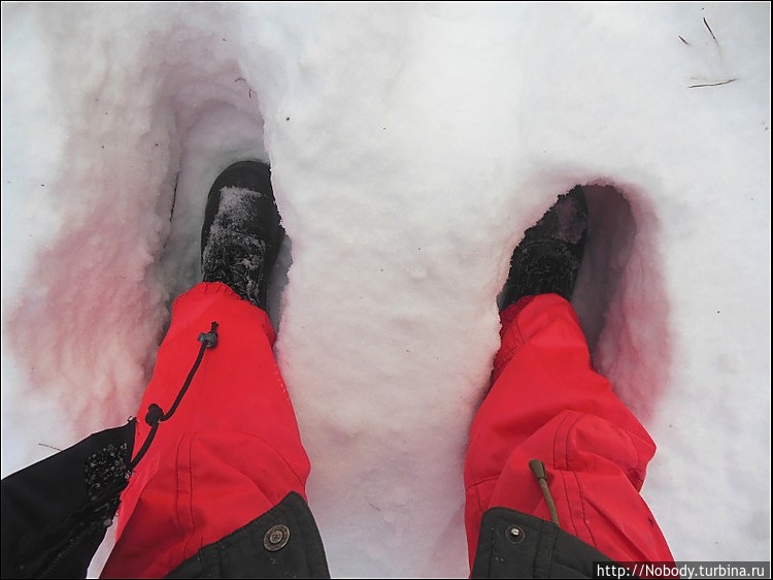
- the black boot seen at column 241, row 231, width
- About 10.6 cm across.
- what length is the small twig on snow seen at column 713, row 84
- Looks like 5.2 cm.
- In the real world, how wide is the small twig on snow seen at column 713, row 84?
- Just about 0.3 cm.
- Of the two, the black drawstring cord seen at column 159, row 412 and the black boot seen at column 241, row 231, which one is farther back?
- Probably the black boot.
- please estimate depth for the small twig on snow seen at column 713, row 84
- Approximately 78.6 cm.
